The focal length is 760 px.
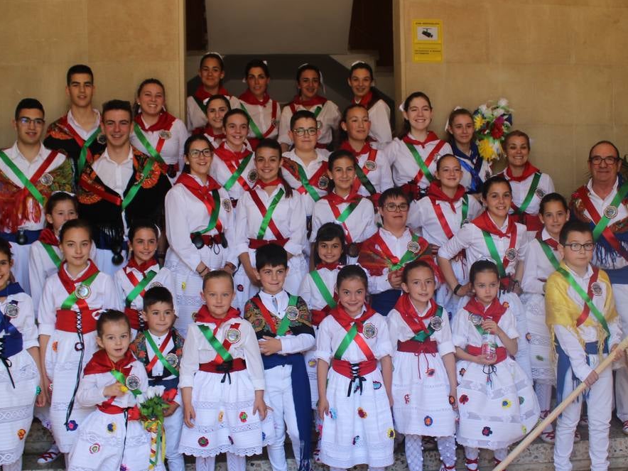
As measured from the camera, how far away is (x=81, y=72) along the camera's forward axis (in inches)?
211

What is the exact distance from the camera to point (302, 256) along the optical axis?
16.3 ft

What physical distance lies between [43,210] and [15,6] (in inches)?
79.2

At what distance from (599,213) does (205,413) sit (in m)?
2.98

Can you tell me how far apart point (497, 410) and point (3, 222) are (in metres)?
3.26

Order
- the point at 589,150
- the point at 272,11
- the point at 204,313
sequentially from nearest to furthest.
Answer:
the point at 204,313 → the point at 589,150 → the point at 272,11

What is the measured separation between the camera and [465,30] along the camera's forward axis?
6.34 meters

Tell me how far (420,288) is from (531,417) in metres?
0.98

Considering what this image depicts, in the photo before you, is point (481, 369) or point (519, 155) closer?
point (481, 369)

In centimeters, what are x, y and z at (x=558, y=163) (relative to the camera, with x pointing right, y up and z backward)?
(207, 61, -639)

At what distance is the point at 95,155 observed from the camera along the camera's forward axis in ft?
17.4

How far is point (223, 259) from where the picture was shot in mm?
4923

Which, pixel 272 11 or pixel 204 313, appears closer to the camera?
pixel 204 313

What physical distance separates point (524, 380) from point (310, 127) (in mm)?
2235

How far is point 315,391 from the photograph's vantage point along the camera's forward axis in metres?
4.47

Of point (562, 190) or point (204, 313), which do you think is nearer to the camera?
point (204, 313)

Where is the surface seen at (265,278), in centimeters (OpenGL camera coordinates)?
(-27, -25, -430)

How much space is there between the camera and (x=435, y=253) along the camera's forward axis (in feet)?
16.6

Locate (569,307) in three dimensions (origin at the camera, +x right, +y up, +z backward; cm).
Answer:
(145, -41, -426)

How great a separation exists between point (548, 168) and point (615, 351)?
2.58 m

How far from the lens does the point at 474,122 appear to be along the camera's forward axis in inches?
230

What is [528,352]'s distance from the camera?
186 inches

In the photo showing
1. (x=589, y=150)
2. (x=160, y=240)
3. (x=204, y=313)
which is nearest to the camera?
(x=204, y=313)
